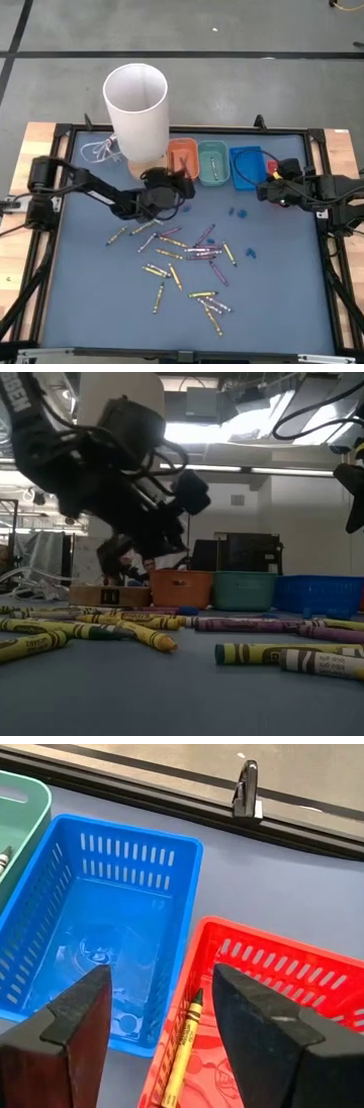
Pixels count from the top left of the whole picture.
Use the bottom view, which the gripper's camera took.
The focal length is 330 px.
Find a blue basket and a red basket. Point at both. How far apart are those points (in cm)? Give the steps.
Blue basket: pixel (90, 926), depth ~ 26.1 cm
Red basket: pixel (333, 978), depth ~ 19.9 cm
Offset across the image ~ 15.9 cm
Depth offset = 26.1 - 19.9 = 6.2 cm
Total distance = sqrt(offset across the image**2 + depth offset**2) = sqrt(15.9**2 + 6.2**2) = 17.1 cm
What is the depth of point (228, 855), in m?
0.30
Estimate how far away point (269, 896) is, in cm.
28.1
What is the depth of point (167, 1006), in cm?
17.7
